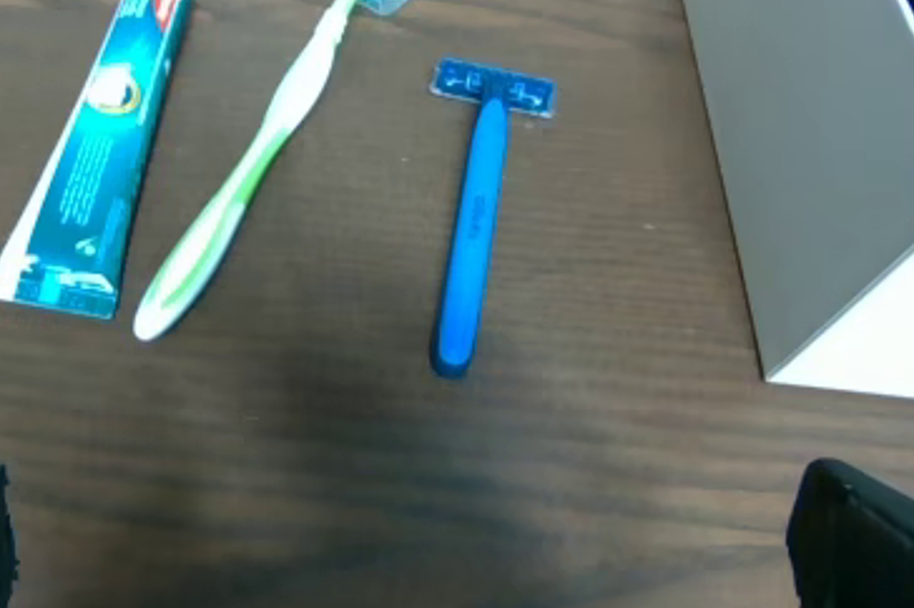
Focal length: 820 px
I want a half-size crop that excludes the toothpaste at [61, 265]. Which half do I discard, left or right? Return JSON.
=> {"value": "left"}
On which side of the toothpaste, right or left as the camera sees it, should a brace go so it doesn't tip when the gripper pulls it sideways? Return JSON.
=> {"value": "right"}
